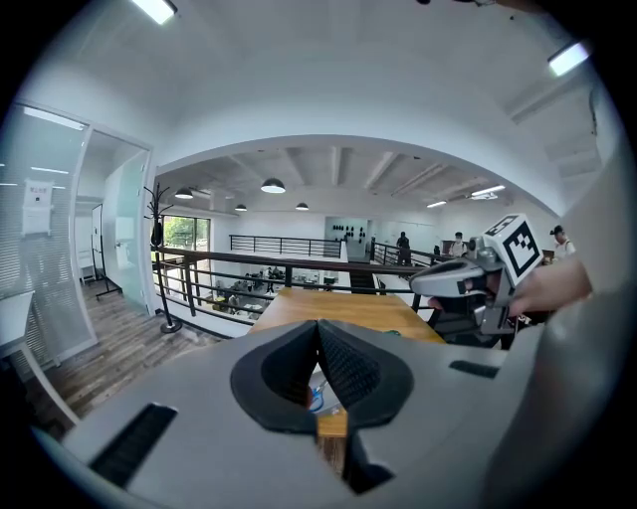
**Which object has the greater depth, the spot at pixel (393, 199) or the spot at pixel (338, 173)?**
the spot at pixel (393, 199)

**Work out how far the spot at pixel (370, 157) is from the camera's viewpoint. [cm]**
It's about 418 centimetres away.

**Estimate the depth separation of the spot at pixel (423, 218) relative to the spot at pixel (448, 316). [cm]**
637 centimetres behind.

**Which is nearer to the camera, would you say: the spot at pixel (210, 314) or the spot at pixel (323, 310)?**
the spot at pixel (323, 310)

